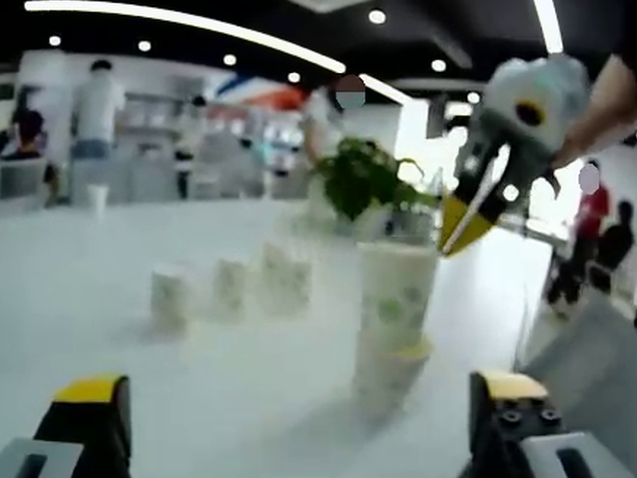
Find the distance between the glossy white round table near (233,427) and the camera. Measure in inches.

Around 9.1 in

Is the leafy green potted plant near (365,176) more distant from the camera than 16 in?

Yes

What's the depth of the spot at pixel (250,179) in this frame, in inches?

Around 114.4 in

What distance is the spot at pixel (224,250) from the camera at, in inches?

Around 26.8 in

